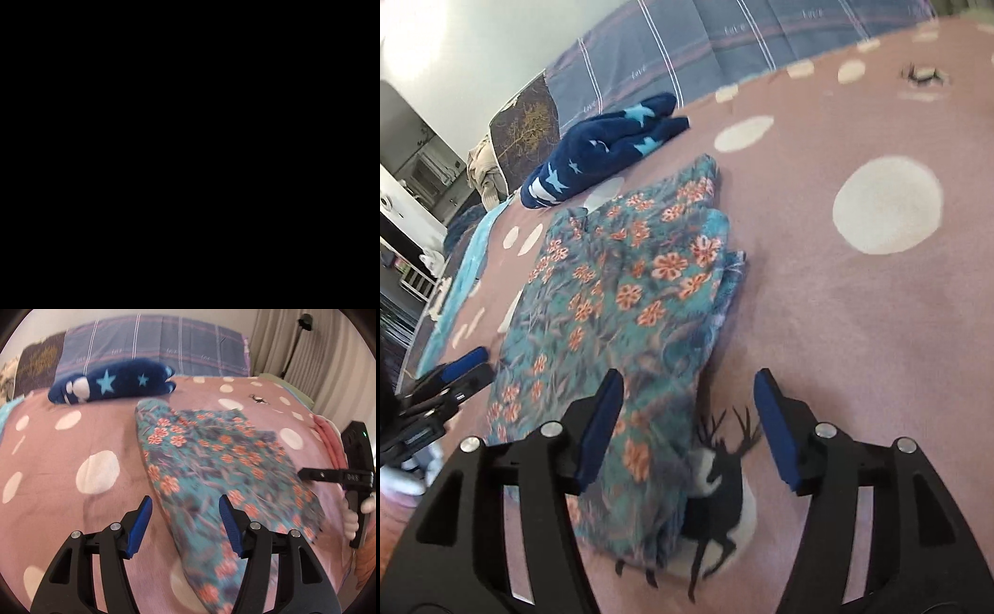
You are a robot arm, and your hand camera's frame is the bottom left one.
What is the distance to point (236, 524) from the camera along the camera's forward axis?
0.078 metres

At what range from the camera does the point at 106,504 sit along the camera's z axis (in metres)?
0.129

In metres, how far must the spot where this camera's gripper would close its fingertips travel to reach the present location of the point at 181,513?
0.016

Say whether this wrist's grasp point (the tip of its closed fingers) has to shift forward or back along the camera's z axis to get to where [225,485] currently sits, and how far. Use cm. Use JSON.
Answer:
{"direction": "forward", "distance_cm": 3.6}

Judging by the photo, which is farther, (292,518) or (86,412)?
(86,412)

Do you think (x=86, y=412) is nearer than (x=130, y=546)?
No

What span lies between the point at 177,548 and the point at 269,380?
1.032 metres

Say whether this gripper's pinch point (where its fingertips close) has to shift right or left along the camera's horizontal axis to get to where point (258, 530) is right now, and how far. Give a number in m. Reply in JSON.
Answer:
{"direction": "right", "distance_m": 0.041}

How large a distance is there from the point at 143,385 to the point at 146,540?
280 millimetres

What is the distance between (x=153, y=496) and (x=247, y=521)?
9.9cm

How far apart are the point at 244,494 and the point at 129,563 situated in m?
0.146

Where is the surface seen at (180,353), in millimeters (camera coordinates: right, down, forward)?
(-39, -706, 752)

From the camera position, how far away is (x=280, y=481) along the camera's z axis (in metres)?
0.180

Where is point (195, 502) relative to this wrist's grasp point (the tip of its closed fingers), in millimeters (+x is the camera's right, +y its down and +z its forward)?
(9, 7, 11)

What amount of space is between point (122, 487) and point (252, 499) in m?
0.152

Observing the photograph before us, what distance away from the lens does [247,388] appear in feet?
2.104

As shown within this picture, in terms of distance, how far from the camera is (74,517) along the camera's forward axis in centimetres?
10.8

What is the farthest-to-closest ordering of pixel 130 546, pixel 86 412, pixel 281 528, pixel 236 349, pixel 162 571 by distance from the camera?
pixel 236 349
pixel 86 412
pixel 281 528
pixel 162 571
pixel 130 546

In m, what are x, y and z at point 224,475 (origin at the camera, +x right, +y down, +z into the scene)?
(0.047, 0.017, 0.177)

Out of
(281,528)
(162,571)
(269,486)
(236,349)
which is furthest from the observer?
(236,349)

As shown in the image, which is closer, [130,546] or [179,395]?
[130,546]

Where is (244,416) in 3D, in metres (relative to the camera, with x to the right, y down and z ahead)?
(0.133, -0.103, 0.301)

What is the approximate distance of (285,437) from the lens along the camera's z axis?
0.284m

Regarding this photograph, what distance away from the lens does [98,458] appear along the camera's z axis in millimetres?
166

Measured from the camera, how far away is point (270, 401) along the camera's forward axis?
0.564 m

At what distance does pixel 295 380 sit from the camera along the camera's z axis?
0.798 meters

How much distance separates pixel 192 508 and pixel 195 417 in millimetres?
170
